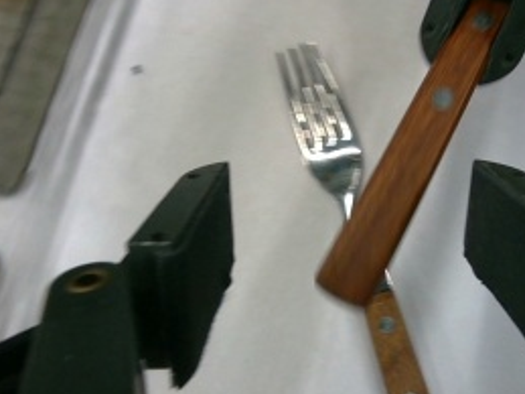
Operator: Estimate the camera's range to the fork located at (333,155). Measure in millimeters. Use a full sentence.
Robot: The z-distance from the camera to the fork located at (333,155) is 187 millimeters.
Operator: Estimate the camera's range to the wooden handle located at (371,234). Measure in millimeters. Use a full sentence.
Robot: The z-distance from the camera to the wooden handle located at (371,234) is 114 millimeters.
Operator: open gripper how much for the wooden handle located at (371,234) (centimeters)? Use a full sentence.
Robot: The wooden handle located at (371,234) is roughly 1.3 centimeters across.
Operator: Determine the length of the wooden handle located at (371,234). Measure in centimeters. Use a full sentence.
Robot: Taking its longest dimension, the wooden handle located at (371,234) measures about 9.4 centimeters.
